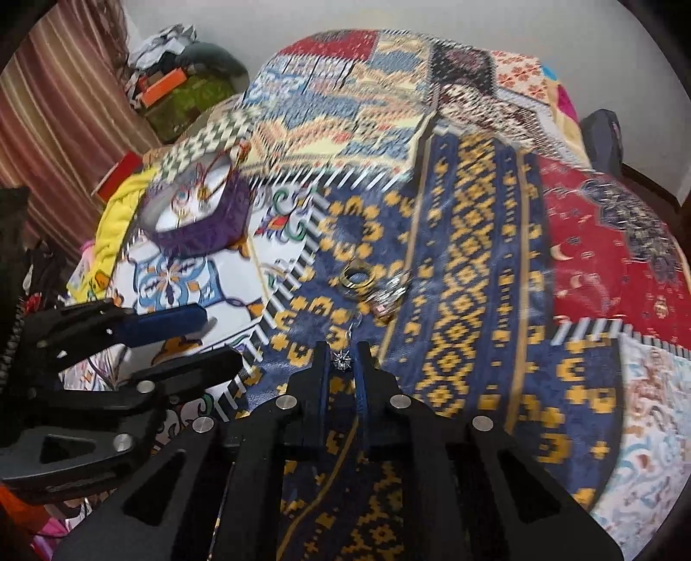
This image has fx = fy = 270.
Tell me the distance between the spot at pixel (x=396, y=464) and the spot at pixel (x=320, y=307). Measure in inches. approx. 4 inches
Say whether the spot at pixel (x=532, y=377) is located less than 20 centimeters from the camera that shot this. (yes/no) yes
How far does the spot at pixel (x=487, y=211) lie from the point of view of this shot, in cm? approx. 14 centimeters
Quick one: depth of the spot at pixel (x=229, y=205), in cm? approx. 17 centimeters
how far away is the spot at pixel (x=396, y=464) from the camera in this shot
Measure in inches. approx. 4 inches
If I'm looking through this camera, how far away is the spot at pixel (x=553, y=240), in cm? approx. 12 centimeters
